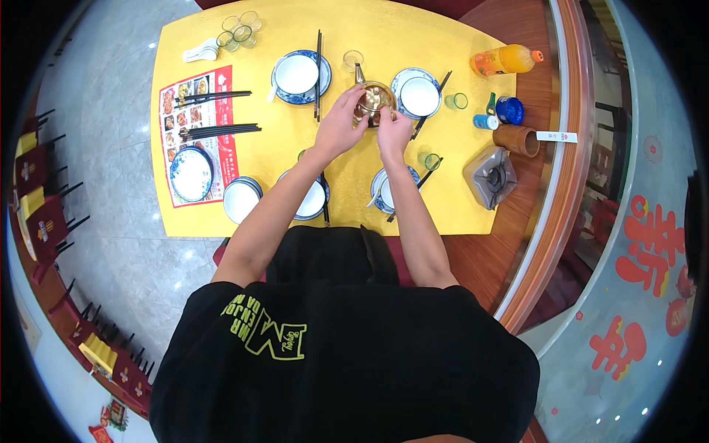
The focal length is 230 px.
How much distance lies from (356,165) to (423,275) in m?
0.383

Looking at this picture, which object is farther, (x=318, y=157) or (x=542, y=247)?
(x=542, y=247)

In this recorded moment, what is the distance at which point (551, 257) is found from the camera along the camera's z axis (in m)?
0.560

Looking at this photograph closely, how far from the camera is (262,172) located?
608 millimetres

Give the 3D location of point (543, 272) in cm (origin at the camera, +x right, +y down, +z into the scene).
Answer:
(66.6, 16.1, 58.8)

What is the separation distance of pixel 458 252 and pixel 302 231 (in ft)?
2.789

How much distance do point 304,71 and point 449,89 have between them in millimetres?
438

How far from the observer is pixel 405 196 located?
42.4 cm

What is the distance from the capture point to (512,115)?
608 millimetres

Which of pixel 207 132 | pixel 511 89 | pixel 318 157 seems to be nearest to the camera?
pixel 318 157

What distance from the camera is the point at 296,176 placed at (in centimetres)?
37.9

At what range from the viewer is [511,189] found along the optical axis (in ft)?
2.237

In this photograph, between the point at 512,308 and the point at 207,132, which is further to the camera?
the point at 512,308

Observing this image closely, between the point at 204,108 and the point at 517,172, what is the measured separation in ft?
3.621

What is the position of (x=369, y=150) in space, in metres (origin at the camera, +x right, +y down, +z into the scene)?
(0.041, -0.229, 0.647)

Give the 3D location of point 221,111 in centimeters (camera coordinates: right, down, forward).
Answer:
(-39.1, -33.8, 51.0)

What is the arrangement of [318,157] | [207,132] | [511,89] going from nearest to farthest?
1. [318,157]
2. [207,132]
3. [511,89]

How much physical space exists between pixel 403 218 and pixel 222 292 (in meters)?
0.342

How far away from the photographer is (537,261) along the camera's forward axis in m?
0.586

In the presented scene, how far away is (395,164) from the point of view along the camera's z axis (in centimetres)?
41.9

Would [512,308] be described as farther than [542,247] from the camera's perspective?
Yes

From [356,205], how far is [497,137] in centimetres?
56.0

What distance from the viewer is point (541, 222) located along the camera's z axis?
571 millimetres
